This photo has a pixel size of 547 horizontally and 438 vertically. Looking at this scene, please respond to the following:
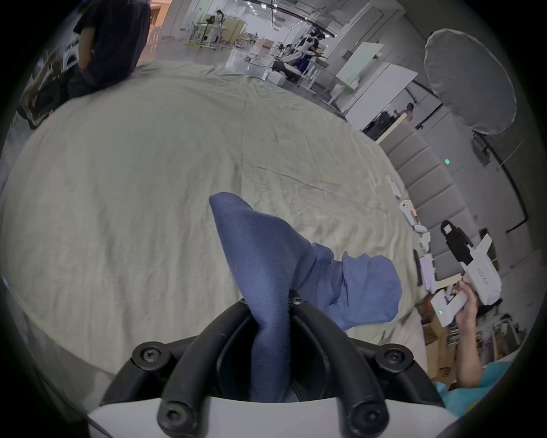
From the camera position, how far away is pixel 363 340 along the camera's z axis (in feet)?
0.834

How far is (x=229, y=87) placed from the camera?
474 millimetres

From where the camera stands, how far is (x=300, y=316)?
0.253ft

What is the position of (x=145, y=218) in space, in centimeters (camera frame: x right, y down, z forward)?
(-18.4, -0.3, 18.5)

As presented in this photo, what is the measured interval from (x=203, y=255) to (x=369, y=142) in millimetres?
1231

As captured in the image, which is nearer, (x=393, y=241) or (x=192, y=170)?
(x=192, y=170)

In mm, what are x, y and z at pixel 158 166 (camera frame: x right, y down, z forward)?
(-201, -93, 227)

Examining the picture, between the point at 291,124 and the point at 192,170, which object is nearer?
the point at 192,170

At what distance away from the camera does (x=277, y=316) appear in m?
0.079

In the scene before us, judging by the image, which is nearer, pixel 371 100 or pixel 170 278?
pixel 170 278

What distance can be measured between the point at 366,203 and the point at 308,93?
377.0 centimetres

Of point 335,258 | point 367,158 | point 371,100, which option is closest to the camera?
point 335,258

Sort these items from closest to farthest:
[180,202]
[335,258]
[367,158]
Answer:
[180,202], [335,258], [367,158]

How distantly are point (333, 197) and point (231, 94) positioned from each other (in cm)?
49.6

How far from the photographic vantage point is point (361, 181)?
21.09 inches

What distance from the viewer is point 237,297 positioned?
19.9 cm

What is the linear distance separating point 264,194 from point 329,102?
158.59 inches

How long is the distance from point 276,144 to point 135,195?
0.340 metres

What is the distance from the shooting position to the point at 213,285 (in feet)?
0.635

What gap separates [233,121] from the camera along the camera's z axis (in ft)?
1.218

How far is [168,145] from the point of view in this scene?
0.254 metres

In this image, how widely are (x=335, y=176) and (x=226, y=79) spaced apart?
61.6cm

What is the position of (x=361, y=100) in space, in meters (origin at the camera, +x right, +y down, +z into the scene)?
(1.774, -2.412, 2.389)
